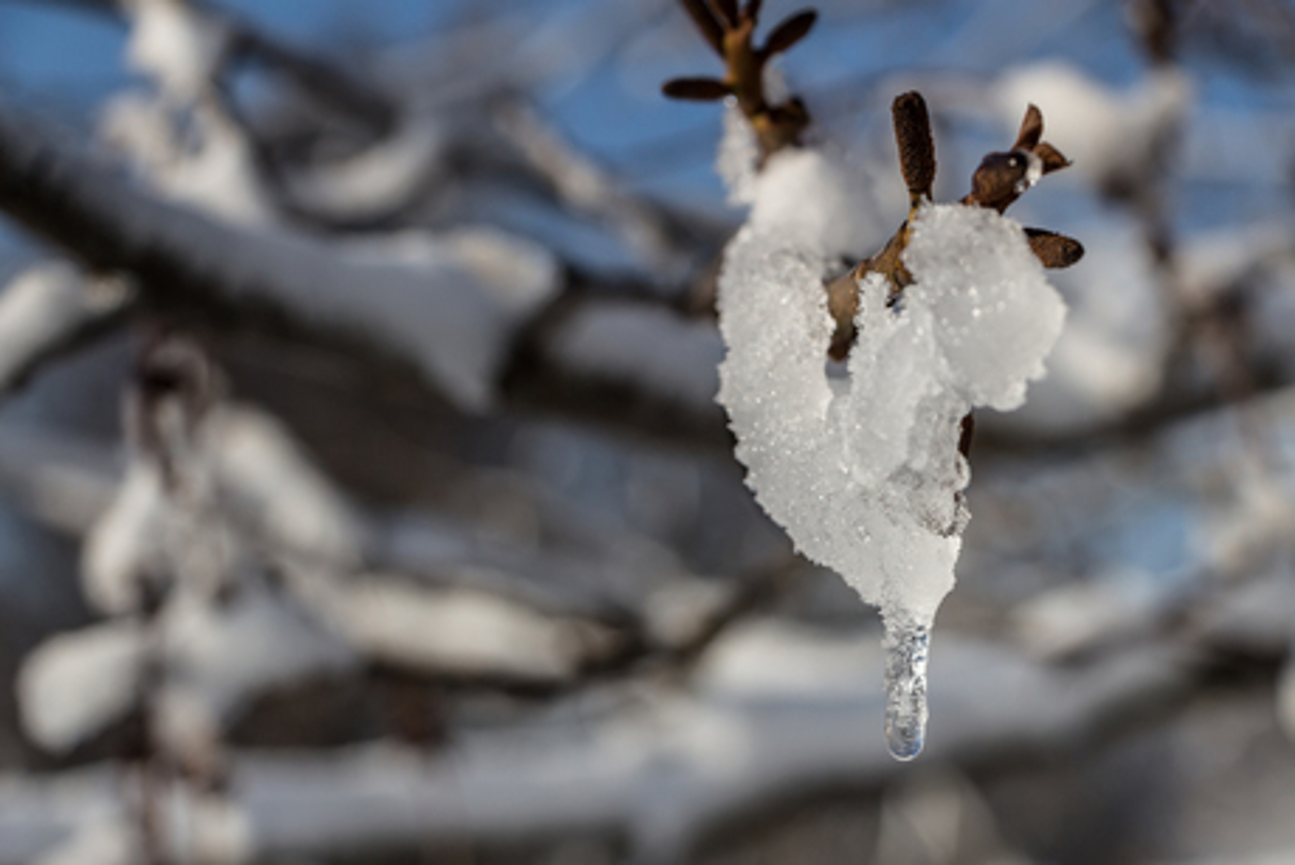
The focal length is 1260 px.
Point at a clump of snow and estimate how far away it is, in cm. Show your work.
Location: (888, 398)
Edge pixels: (820, 156), (899, 753)
Size in the image = √((899 − 820)² + (753 − 156)²) = 602 px
Physical size ≈ 7.7 cm
Depth = focal length × physical size ÷ size in the image = 1260 × 7.7 ÷ 602 = 16.1 cm
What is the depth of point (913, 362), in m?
0.15
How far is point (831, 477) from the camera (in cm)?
17.0
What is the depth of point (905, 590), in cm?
16.2
